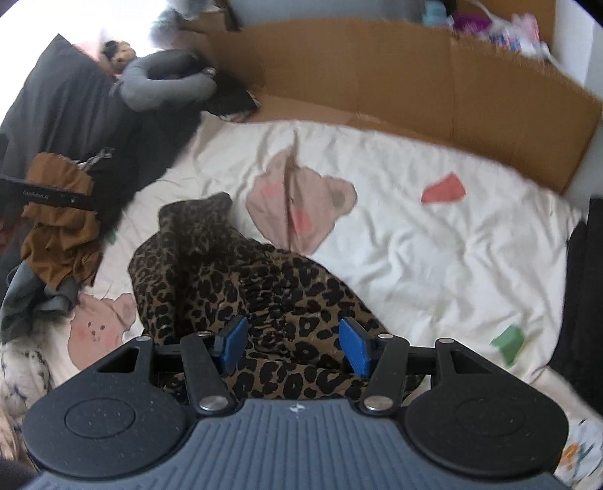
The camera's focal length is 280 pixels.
Pixel (274, 136) is how far from the camera, in centimetres?
Answer: About 52.5 centimeters
For this image, determine the depth of pixel (459, 402). Give it in centimetres.
Answer: About 4.9 centimeters
What's the distance to pixel (69, 328) from the camera position, in centimetres?
Answer: About 42.4 centimeters
depth of pixel (80, 166)
Give it in centimetres.
Answer: About 47.2 centimeters
Depth estimate for pixel (93, 271), please. Give it in centimetres.
Answer: About 46.8 centimeters
I need to know: is pixel (312, 33) over 20 centimeters from the camera? Return a boolean.
Answer: True
Please compute the straight-line distance between pixel (312, 33) and pixel (93, 271). Give it in centimetres.
Answer: About 65.6 centimeters
